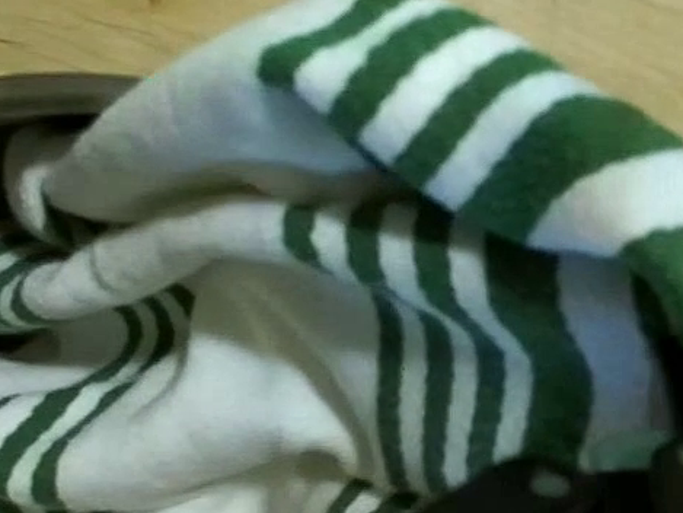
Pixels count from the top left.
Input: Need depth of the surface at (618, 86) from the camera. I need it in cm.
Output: 32.8 cm
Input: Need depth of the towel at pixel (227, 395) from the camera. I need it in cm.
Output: 20.7 cm
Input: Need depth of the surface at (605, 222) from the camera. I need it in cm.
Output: 13.6 cm
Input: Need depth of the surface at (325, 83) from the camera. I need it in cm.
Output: 15.1 cm
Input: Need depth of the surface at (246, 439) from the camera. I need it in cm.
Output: 20.8 cm
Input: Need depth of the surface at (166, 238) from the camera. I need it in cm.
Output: 19.6 cm
